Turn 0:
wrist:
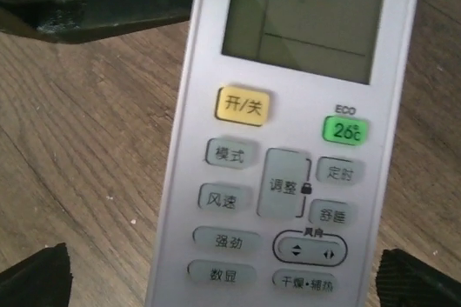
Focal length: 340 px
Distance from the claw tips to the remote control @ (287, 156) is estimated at 38 mm.
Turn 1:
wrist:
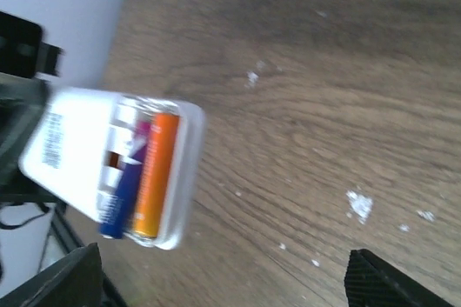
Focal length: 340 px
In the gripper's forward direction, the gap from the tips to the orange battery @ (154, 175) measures 28 mm.
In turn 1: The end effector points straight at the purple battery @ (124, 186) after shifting 37 mm left and 9 mm up.
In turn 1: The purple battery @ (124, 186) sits 118 mm from the camera.
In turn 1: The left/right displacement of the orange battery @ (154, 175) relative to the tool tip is 26 mm left.
